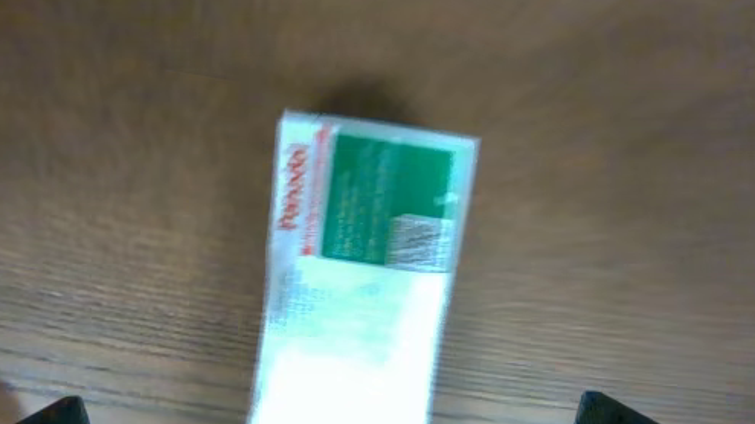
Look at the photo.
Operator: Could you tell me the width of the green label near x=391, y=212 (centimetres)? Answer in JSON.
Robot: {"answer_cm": 3.4}
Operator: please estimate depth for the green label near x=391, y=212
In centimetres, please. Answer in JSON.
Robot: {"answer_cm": 13.0}
